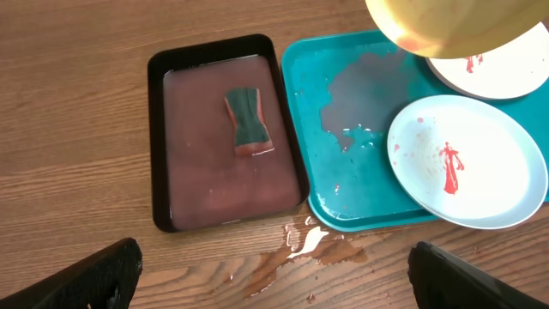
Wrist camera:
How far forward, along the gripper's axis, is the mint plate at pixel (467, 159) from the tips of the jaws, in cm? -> 25.2
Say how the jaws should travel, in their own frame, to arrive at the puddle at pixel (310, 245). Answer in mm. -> right 43, down 175 and forward 187
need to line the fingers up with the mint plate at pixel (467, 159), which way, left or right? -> right
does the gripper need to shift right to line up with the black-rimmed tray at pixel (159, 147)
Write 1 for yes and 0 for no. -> 0
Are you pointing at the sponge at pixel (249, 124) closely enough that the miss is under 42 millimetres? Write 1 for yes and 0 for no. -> 0
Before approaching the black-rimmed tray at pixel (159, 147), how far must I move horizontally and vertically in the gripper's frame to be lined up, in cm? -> left 15.8 and down 8.4
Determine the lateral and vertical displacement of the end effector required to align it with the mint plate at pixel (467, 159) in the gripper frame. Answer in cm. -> right 25.2 and down 9.1
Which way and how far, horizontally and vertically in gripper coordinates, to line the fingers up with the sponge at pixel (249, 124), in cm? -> left 3.5 and down 5.5
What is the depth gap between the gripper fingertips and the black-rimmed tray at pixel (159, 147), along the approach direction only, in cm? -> 27.3
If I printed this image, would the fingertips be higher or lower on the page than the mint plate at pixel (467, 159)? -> lower
